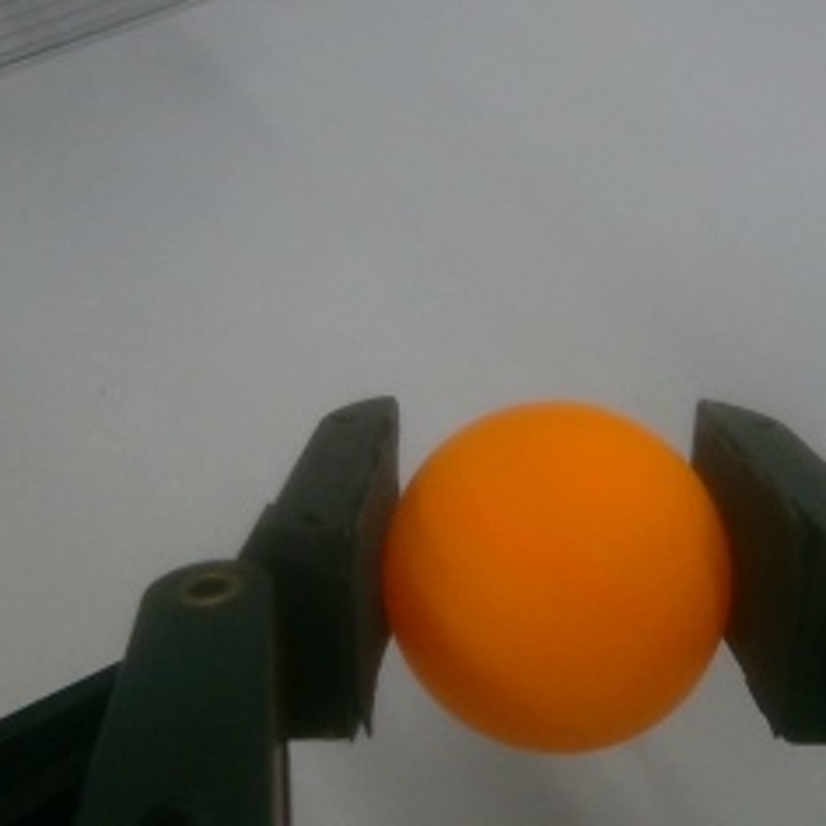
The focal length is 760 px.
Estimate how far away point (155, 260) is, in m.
0.206
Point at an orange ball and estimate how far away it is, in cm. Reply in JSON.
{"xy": [554, 554], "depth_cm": 7.0}
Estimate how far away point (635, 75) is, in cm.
24.6
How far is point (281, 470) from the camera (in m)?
0.172
